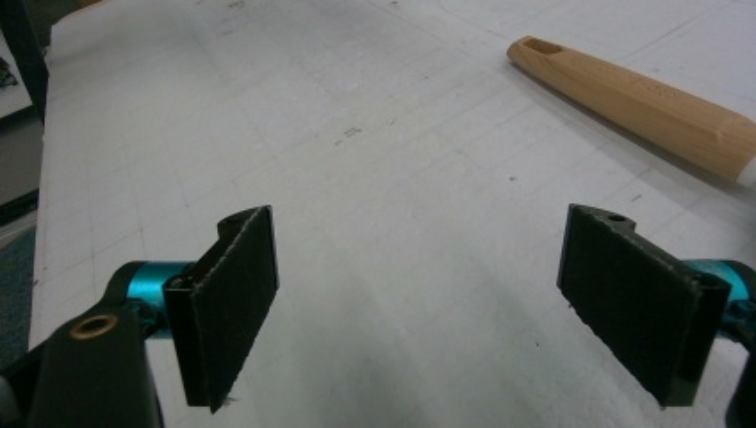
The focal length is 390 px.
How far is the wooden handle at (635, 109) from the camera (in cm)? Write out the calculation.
Actual span ≈ 2.0 cm
Endpoints: (627, 127), (649, 79)
Apparent span = √((649 − 627)² + (127 − 79)²) = 53 px
Distance = focal length × actual span / apparent span = 390 × 2.0 / 53 = 14.7 cm
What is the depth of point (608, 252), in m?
0.080
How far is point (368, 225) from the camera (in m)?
0.160
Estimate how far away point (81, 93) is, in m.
0.295
